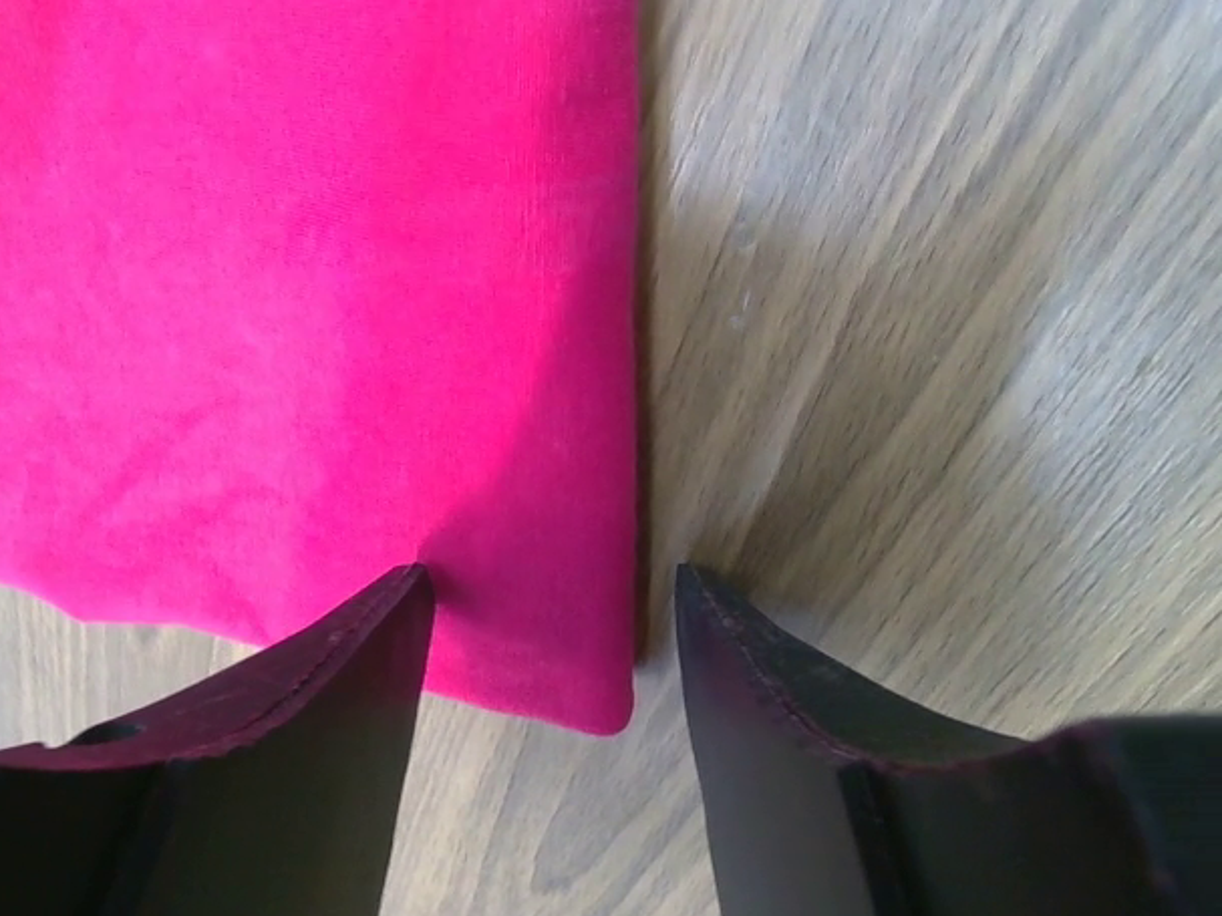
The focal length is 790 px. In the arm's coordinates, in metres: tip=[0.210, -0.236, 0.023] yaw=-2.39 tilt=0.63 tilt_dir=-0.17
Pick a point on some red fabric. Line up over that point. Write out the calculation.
Red fabric: pixel (284, 260)
Where the gripper would land: (552, 580)
Offset right in the image ≈ -0.049 m
Offset up in the image ≈ 0.058 m
Image right, in the arm's axes = (cos(yaw), sin(yaw)) = (cos(-2.39), sin(-2.39)) = (-0.731, -0.683)
Image up, in the arm's axes = (-sin(yaw), cos(yaw)) = (0.683, -0.731)
Move = offset right · image right + offset up · image up = -0.049 · (-0.731, -0.683) + 0.058 · (0.683, -0.731) = (0.075, -0.009) m
Target = tip + move = (0.210, -0.236) + (0.075, -0.009) = (0.285, -0.245) m
Distance to move = √(0.075² + (-0.009)²) = 0.076 m
Lined up before moving (within 0.02 m)? 0.076 ≥ 0.02, so no
